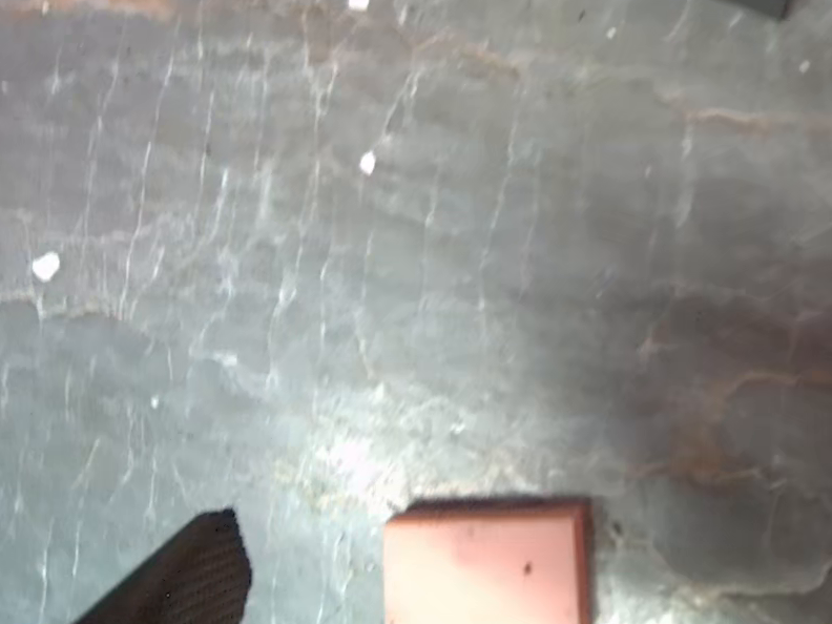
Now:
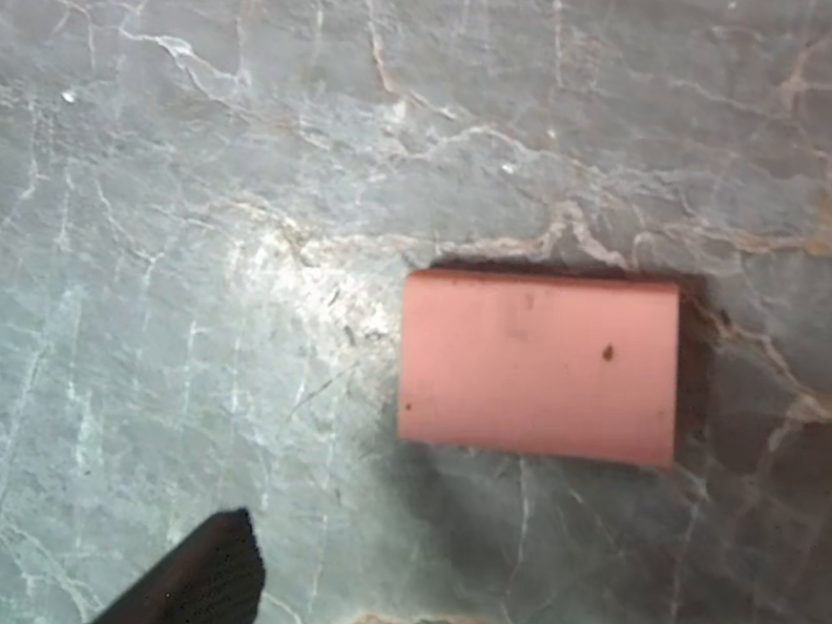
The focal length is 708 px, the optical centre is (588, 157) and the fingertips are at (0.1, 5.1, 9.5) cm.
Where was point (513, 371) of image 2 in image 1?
[463, 588]
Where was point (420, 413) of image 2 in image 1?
out of view
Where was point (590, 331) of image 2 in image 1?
[515, 551]
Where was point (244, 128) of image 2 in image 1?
[274, 415]
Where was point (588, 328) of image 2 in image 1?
[513, 549]
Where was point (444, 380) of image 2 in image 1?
[416, 599]
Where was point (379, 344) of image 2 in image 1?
[373, 572]
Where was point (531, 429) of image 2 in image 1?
out of view
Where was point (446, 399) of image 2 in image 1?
[418, 614]
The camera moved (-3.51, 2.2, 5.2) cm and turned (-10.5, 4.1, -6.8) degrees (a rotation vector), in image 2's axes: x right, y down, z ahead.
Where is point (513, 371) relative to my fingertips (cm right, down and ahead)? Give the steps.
In image 1: (463, 588)
Lens distortion: small
Without the rotation = (463, 588) rotated by (10.5, -4.1, 6.8) degrees = (383, 413)
Parallax in x = 383 - 513 = -130 px
Pixels from centre = 383 - 588 = -205 px
Depth = (focal length * move right - pixels from centre * move ahead) / parallax = (708 * (-3.51) - (-205) * 5.2) / (-130) = (-2485.08 - (-1066)) / (-130) = -1419.08 / (-130) = 10.9 cm
Right of the camera ≈ -1.2 cm
Down from the camera ≈ 3.1 cm
From the fingertips = (right, down, depth) - fingertips = (-1.2, 3.1, 10.9) - (0.1, 5.1, 9.5) = (-1.3, -2.0, 1.4) cm
Would closing now pinch that exact spot? no
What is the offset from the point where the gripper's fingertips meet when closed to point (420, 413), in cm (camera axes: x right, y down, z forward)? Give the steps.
In image 1: out of view, so can't triangulate
Estimated depth ≈ 11.2 cm
Right of the camera ≈ -2.7 cm
Down from the camera ≈ 3.8 cm
From the fingertips = (right, down, depth) - fingertips = (-2.7, 3.8, 11.2) - (0.1, 5.1, 9.5) = (-2.8, -1.3, 1.7) cm
Would closing now pinch that exact spot? no
